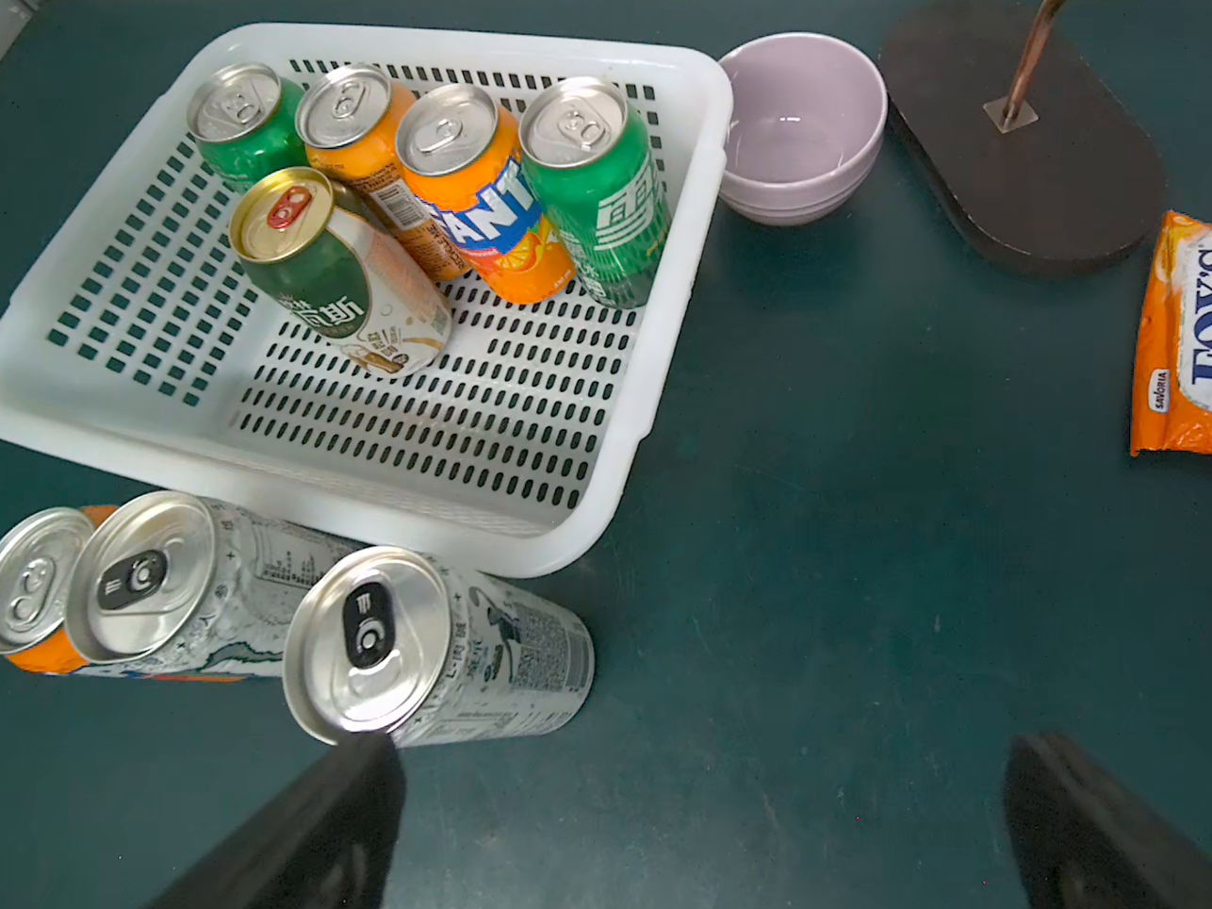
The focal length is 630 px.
[request] Compute the depth of the bright green can located at x=586, y=149 in camera coordinates. Answer in meters. Number only.
[reply] 0.305
[request] What's the grasp width for the bright green can located at x=586, y=149 (meters)? Number only.
[reply] 0.059
[request] What's the distance to the orange can located at x=460, y=133 from the camera position (meters)? Number only.
[reply] 0.320
[request] which is deeper the white Monster can located at x=429, y=652 or the basket
[reply] basket
